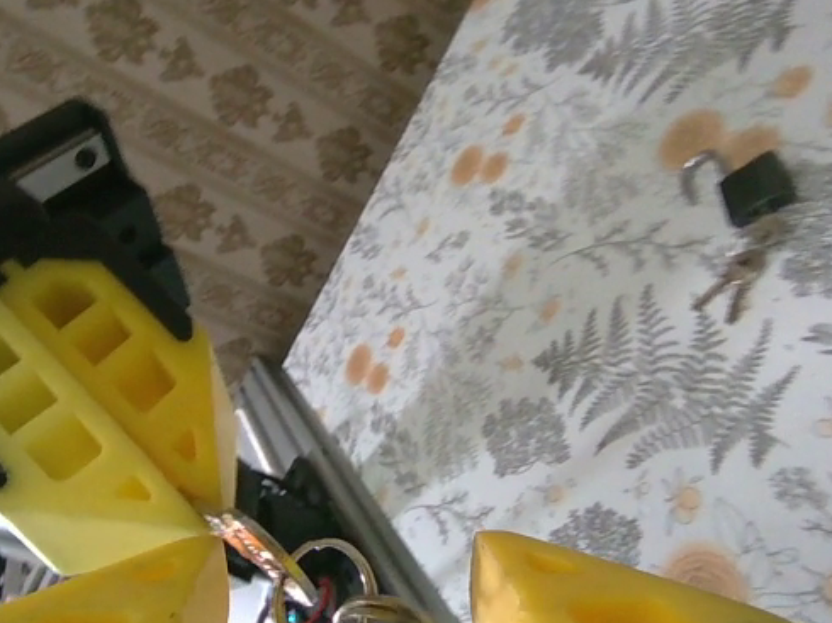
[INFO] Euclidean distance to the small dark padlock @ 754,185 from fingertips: 0.332 metres
